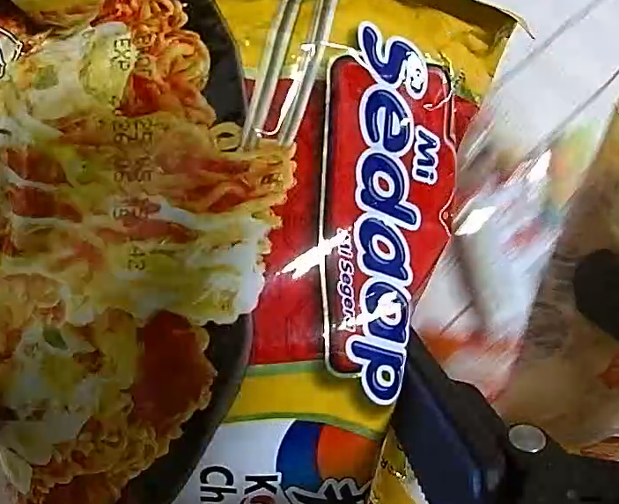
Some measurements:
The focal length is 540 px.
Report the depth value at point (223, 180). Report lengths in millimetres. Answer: 81 mm
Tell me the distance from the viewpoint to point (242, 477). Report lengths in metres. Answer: 0.085 m
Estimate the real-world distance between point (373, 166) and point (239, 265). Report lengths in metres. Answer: 0.028 m
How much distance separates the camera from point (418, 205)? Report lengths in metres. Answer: 0.094 m
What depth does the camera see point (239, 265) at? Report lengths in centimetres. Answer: 8.2 cm
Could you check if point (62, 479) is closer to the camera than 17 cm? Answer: Yes
